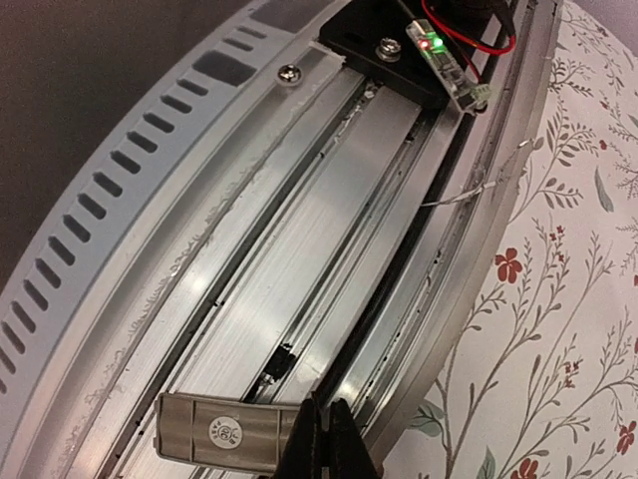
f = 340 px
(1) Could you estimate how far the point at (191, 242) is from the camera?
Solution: 11.5 centimetres
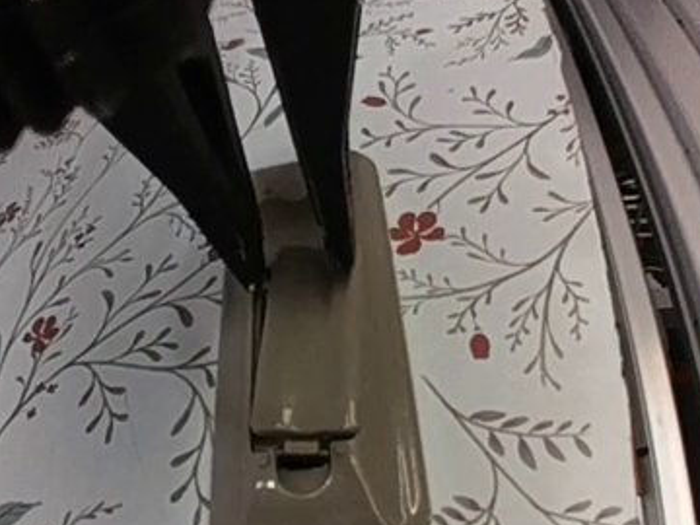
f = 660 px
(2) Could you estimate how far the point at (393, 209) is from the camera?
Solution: 21.8 centimetres
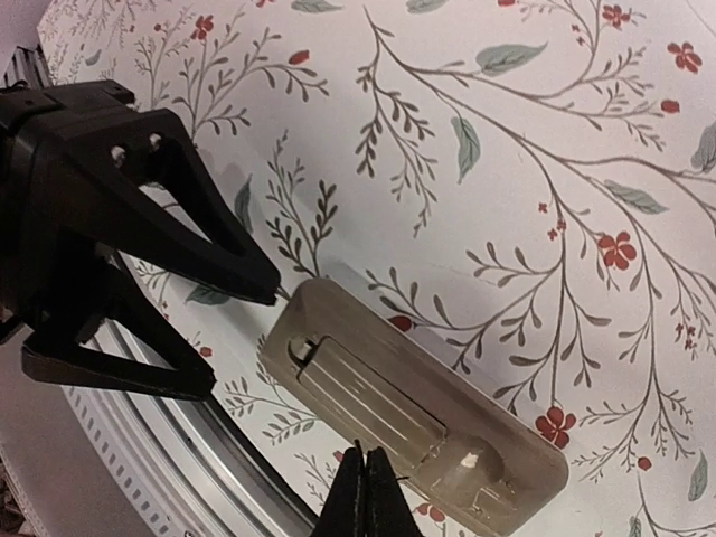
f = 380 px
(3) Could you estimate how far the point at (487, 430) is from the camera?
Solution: 12.1 centimetres
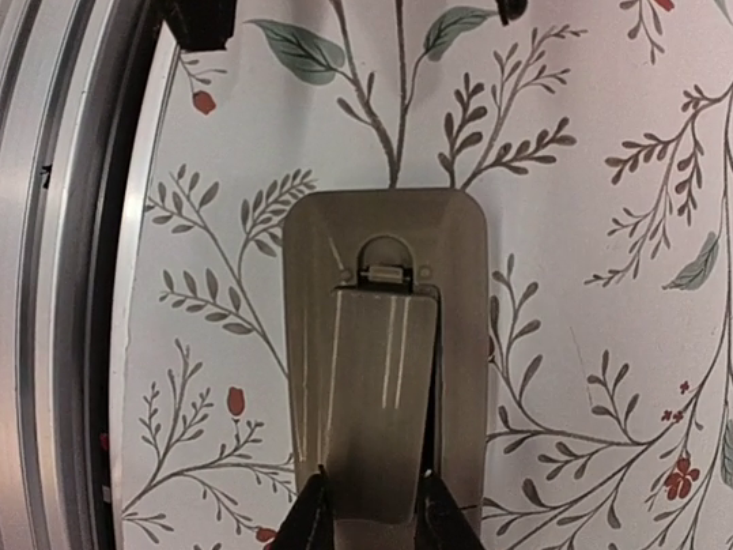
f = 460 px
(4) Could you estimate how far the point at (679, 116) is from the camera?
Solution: 11.8 centimetres
